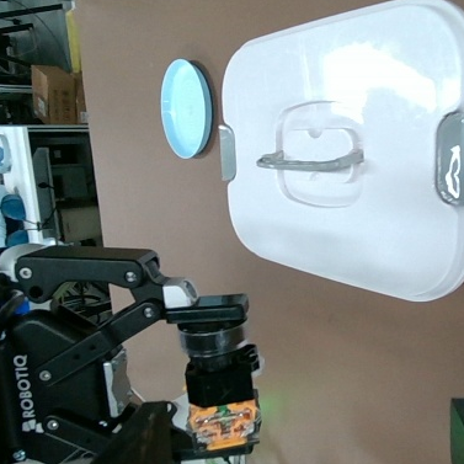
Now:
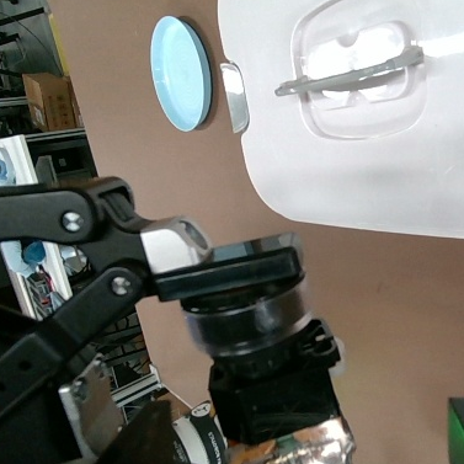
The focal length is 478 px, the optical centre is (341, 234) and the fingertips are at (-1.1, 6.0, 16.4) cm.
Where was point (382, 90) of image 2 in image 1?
[334, 175]
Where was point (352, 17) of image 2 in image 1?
[320, 117]
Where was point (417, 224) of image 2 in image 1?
[350, 278]
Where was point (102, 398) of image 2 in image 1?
[122, 370]
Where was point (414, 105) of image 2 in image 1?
[354, 190]
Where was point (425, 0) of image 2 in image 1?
[367, 121]
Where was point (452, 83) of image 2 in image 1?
[380, 182]
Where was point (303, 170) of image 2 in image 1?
[272, 220]
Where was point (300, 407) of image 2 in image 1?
[232, 390]
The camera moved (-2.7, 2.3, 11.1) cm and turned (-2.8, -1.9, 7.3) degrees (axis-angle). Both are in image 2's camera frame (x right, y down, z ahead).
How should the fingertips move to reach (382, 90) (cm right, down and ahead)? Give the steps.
Match in image 1: (334, 175)
Lens distortion: small
Without the rotation = (334, 175) rotated by (2.8, 1.9, -7.3) degrees = (341, 152)
Shift in y = 152 - 90 = 62 px
Pixels from centre = 152 - 234 = -82 px
Depth = (focal length * move down - pixels from centre * move ahead) / shift = (478 * 2.3 - (-82) * 11.1) / 62 = (1099.4 - (-910.2)) / 62 = 2009.6 / 62 = 32.4 cm
Right of the camera = (x - centre x) * depth / focal length = (382 - 341) * 32.4 / 478 = 2.8 cm
Down from the camera = (y - centre y) * depth / focal length = (90 - 234) * 32.4 / 478 = -9.8 cm
From the fingertips = (right, down, depth) - fingertips = (2.8, -9.8, 32.4) - (-1.1, 6.0, 16.4) = (3.9, -15.8, 16.0) cm
If I closed now, would that point be between the fingertips? no
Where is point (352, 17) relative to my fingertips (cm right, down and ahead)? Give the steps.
Match in image 1: (320, 117)
Lens distortion: small
Without the rotation = (320, 117) rotated by (2.8, 1.9, -7.3) degrees = (319, 95)
Shift in y = 95 - 17 = 78 px
Pixels from centre = 95 - 234 = -139 px
Depth = (focal length * move down - pixels from centre * move ahead) / shift = (478 * 2.3 - (-139) * 11.1) / 78 = (1099.4 - (-1542.9)) / 78 = 2642.3 / 78 = 33.9 cm
Right of the camera = (x - centre x) * depth / focal length = (352 - 341) * 33.9 / 478 = 0.8 cm
Down from the camera = (y - centre y) * depth / focal length = (17 - 234) * 33.9 / 478 = -15.4 cm
From the fingertips = (right, down, depth) - fingertips = (0.8, -15.4, 33.9) - (-1.1, 6.0, 16.4) = (1.9, -21.4, 17.5) cm
If I closed now, would that point be between the fingertips? no
